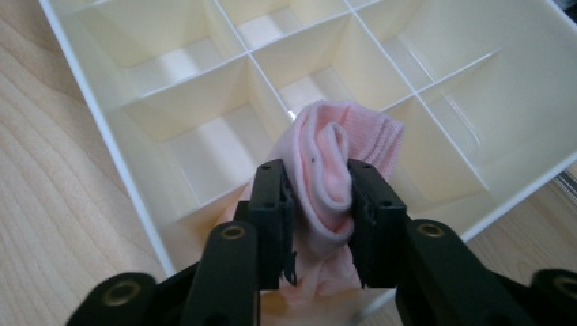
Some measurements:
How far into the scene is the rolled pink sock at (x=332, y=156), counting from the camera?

It's 9.0 cm away.

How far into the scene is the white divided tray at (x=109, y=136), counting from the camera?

It's 9.5 cm away.

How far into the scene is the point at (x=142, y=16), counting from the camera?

It's 16.1 cm away.

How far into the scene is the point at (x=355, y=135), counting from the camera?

It's 10.4 cm away.

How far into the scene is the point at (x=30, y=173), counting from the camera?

It's 16.4 cm away.

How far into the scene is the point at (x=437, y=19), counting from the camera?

It's 18.4 cm away.

